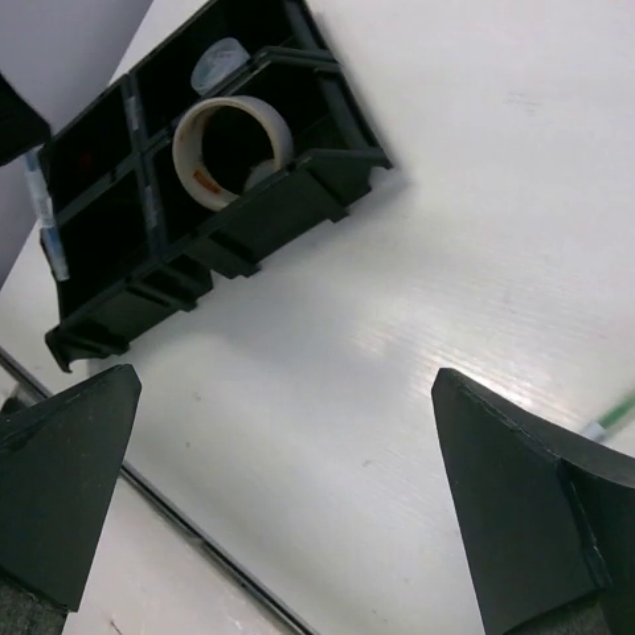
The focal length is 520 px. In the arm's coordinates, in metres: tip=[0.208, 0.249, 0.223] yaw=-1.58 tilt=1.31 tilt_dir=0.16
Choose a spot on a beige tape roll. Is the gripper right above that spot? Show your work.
Beige tape roll: at (232, 150)
Where the gripper would land: (477, 457)
Gap right in the image ≈ -0.171 m
Gap up in the image ≈ 0.271 m
Image right, in the arm's axes = (cos(yaw), sin(yaw)) = (cos(-1.58), sin(-1.58)) = (-0.009, -1.000)
Image up, in the arm's axes = (-sin(yaw), cos(yaw)) = (1.000, -0.009)
Move = gap right × image right + gap up × image up = -0.171 × (-0.009, -1.000) + 0.271 × (1.000, -0.009) = (0.273, 0.169) m
Goal = tip + move = (0.208, 0.249) + (0.273, 0.169) = (0.481, 0.418) m
Length of the move = √(0.273² + 0.169²) = 0.321 m
Lined up (within 0.02 m)? 0.321 ≥ 0.02, so no
